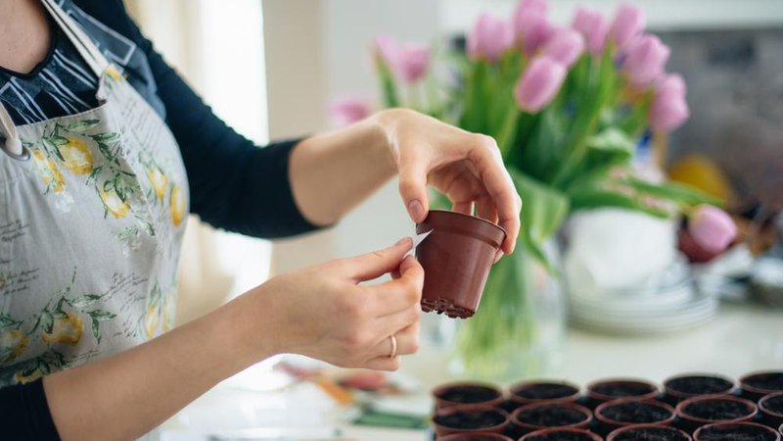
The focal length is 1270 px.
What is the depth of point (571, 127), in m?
1.454
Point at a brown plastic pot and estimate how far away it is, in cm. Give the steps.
Location: (456, 261)
Edges: (448, 316), (463, 215)
Apparent size = sqrt((463 - 448)**2 + (316 - 215)**2) = 102 px
Physical size ~ 7.9 cm
Depth = focal length * physical size / apparent size = 1270 * 7.9 / 102 = 98.4 cm
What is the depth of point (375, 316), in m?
0.904
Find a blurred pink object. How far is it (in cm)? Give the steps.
Location: (539, 83)
Edges: (522, 108), (556, 61)
Apparent size = sqrt((556 - 522)**2 + (108 - 61)**2) = 58 px
Physical size ~ 6.0 cm
Depth = focal length * physical size / apparent size = 1270 * 6.0 / 58 = 131.4 cm
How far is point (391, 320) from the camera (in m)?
0.915
